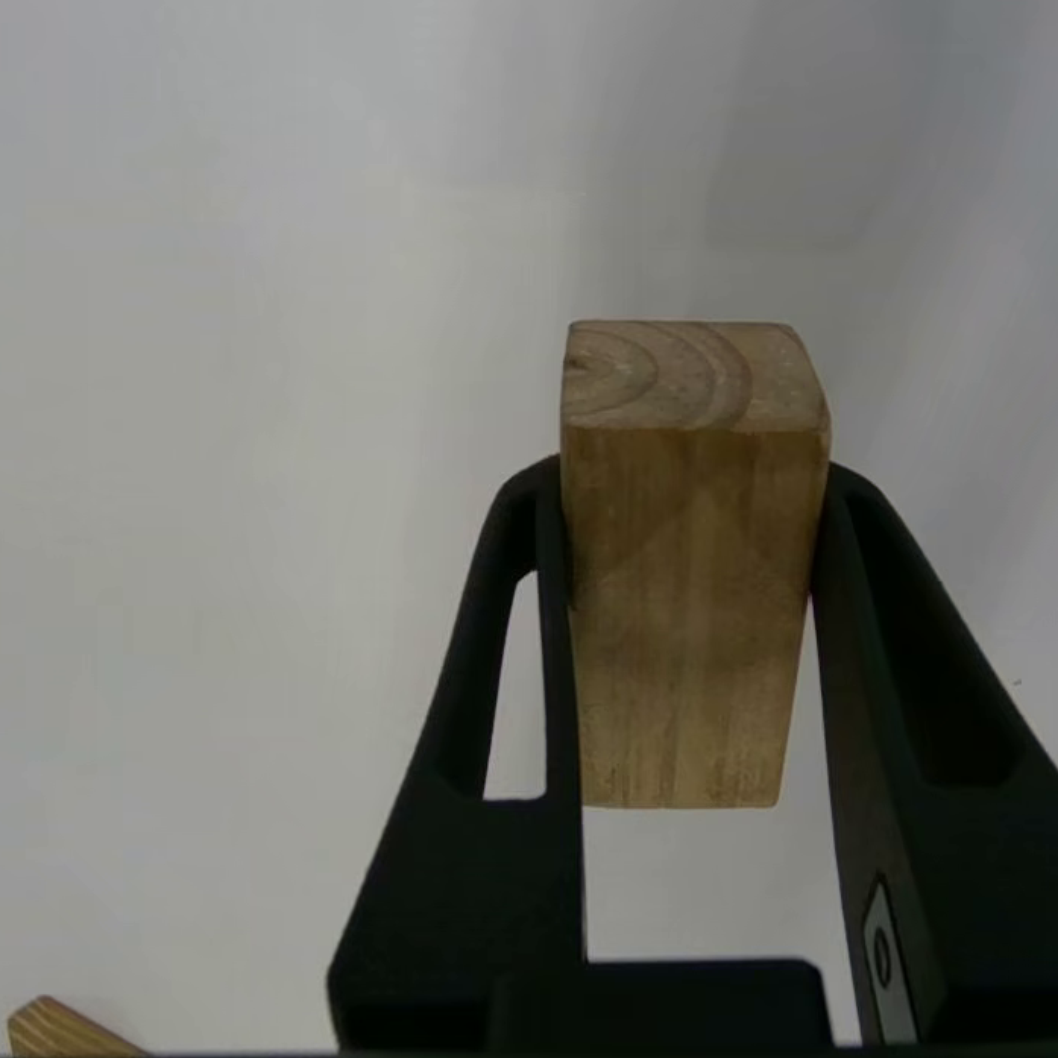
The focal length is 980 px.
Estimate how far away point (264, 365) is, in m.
0.205
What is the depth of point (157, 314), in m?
0.200
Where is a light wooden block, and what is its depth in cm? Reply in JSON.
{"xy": [692, 396], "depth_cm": 10.6}
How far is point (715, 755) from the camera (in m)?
0.125
